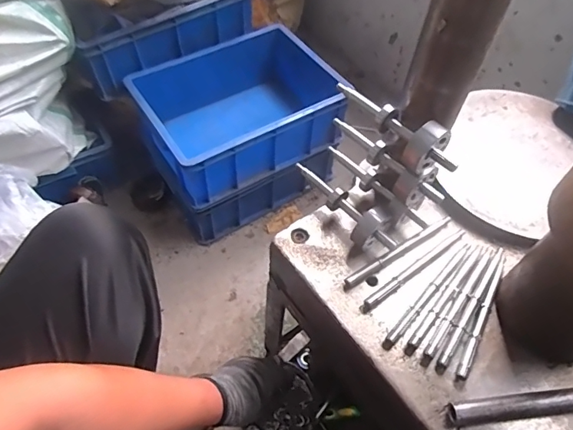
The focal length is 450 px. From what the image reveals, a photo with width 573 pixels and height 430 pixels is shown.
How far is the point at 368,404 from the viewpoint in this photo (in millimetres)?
839

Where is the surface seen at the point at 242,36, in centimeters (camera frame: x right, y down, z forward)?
(-10.2, -40.9, 104.5)

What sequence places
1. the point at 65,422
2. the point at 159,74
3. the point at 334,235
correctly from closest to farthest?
the point at 65,422
the point at 334,235
the point at 159,74

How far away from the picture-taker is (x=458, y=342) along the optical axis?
482 mm

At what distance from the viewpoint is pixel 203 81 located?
3.453 feet

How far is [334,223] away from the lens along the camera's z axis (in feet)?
1.891

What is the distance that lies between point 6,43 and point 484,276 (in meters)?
0.833

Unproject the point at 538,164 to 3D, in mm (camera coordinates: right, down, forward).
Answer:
(347, -70, 626)

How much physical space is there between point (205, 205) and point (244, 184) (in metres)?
0.094

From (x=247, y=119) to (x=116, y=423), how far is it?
0.806 metres

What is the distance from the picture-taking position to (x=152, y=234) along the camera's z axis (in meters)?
1.050

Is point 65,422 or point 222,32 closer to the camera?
point 65,422

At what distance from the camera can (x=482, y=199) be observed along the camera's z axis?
0.581 m

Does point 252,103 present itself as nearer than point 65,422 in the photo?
No

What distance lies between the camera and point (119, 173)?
1.127 meters

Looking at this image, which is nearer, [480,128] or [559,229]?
[559,229]

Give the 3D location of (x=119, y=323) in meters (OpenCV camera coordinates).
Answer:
(-0.182, 0.118, 0.497)

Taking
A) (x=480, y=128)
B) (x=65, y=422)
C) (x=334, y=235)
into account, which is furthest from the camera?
(x=480, y=128)

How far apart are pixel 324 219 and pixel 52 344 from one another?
0.334 meters

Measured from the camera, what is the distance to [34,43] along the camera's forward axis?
2.614 feet

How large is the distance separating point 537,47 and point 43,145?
1.036 meters

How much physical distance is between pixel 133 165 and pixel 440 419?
0.926m

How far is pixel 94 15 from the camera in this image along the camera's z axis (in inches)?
38.06
